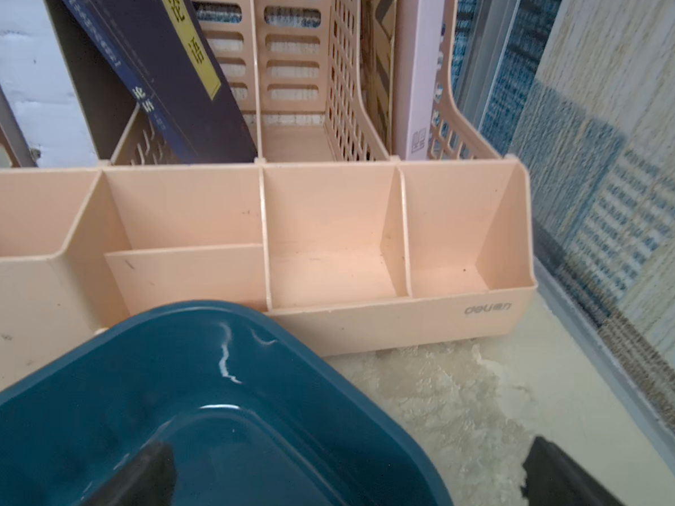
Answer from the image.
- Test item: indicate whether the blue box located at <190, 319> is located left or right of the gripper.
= left
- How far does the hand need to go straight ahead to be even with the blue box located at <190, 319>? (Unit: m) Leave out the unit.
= 0.087
